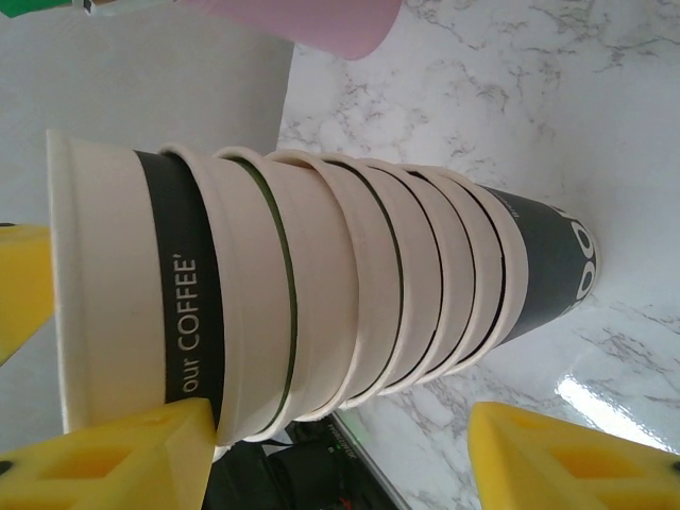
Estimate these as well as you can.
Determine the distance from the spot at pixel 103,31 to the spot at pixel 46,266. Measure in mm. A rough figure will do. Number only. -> 390
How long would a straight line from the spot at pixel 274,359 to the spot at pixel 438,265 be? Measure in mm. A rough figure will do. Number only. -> 56
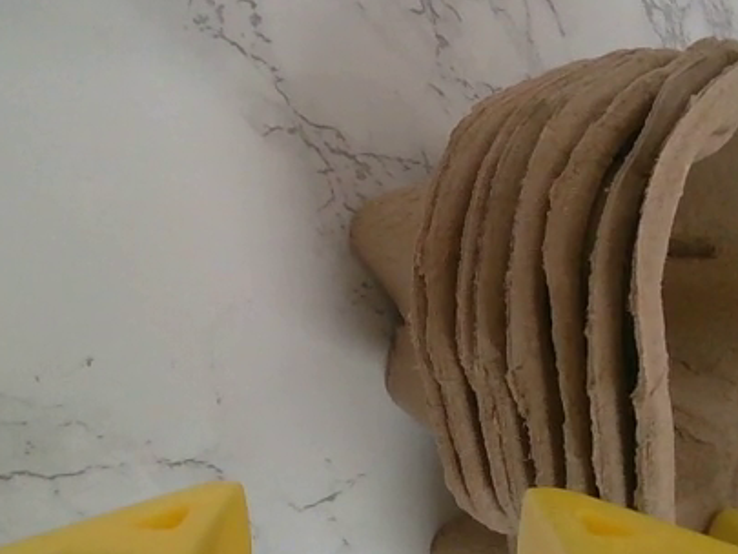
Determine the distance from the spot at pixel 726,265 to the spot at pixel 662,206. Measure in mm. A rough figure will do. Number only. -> 83
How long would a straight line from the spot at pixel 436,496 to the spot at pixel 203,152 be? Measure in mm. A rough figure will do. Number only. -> 129
